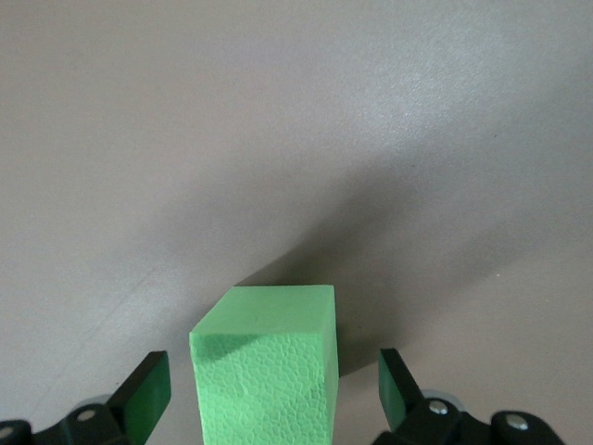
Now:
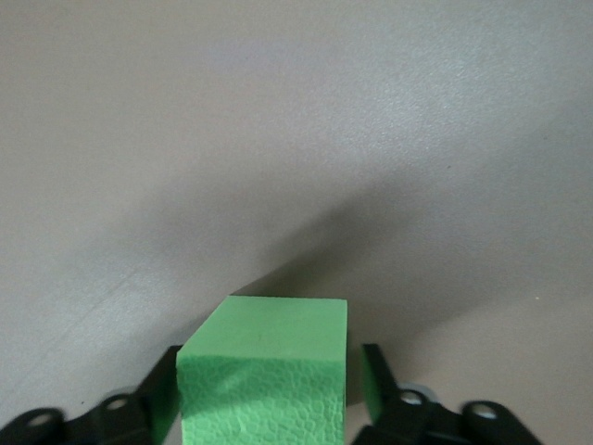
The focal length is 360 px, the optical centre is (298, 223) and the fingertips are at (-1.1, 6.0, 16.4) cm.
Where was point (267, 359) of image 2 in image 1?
[260, 334]
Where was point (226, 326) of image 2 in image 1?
[229, 311]
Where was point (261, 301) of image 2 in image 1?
[260, 290]
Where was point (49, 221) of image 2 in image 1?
[78, 231]
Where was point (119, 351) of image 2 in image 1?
[144, 339]
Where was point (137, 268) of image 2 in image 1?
[154, 267]
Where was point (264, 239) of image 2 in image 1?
[260, 237]
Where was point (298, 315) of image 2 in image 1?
[290, 299]
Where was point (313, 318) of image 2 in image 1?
[303, 301]
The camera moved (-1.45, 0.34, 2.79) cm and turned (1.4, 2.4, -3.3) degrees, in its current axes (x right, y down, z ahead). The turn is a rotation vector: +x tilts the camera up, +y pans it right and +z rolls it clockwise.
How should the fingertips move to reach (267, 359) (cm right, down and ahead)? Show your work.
Same point in image 1: (260, 334)
Lens distortion: small
Without the rotation = (260, 334) rotated by (-1.4, -2.4, 3.3) degrees = (238, 342)
Disparity in x = 238 - 267 = -29 px
Pixels from centre = 238 - 298 = -60 px
Depth = (focal length * move right - pixels from centre * move ahead) / disparity = (360 * (-1.45) - (-60) * 2.79) / (-29) = (-522 - (-167.4)) / (-29) = -354.6 / (-29) = 12.2 cm
Right of the camera = (x - centre x) * depth / focal length = (267 - 298) * 12.2 / 360 = -1.1 cm
Down from the camera = (y - centre y) * depth / focal length = (359 - 223) * 12.2 / 360 = 4.6 cm
From the fingertips = (right, down, depth) - fingertips = (-1.1, 4.6, 12.2) - (-1.1, 6.0, 16.4) = (0.0, -1.4, -4.2) cm
Between the fingers? no
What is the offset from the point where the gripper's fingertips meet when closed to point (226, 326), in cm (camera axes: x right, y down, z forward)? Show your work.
Same point in image 1: (229, 311)
Lens distortion: small
Without the rotation = (229, 311) rotated by (-1.4, -2.4, 3.3) degrees = (207, 317)
Disparity in x = 207 - 226 = -19 px
Pixels from centre = 207 - 298 = -91 px
Depth = (focal length * move right - pixels from centre * move ahead) / disparity = (360 * (-1.45) - (-91) * 2.79) / (-19) = (-522 - (-253.89)) / (-19) = -268.11 / (-19) = 14.1 cm
Right of the camera = (x - centre x) * depth / focal length = (226 - 298) * 14.1 / 360 = -2.8 cm
Down from the camera = (y - centre y) * depth / focal length = (326 - 223) * 14.1 / 360 = 4.0 cm
From the fingertips = (right, down, depth) - fingertips = (-2.8, 4.0, 14.1) - (-1.1, 6.0, 16.4) = (-1.7, -2.0, -2.3) cm
Between the fingers? no
